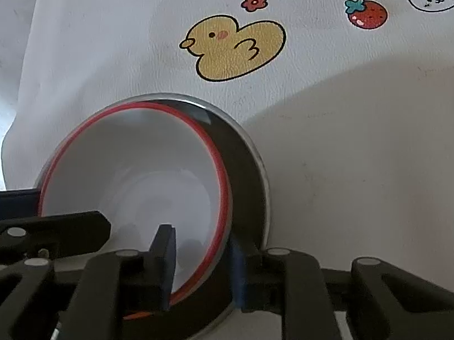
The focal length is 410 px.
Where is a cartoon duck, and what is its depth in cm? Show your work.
Position in the image: (229, 51)
Endpoints: (198, 60), (274, 22)
Apparent size = √((274 − 198)² + (60 − 22)²) = 85 px
Real size ≈ 5.9 cm
Distance = focal length × real size ÷ apparent size = 410 × 5.9 ÷ 85 = 28.5 cm
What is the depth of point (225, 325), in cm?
17.5
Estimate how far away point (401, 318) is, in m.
0.06
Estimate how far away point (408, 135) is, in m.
0.21
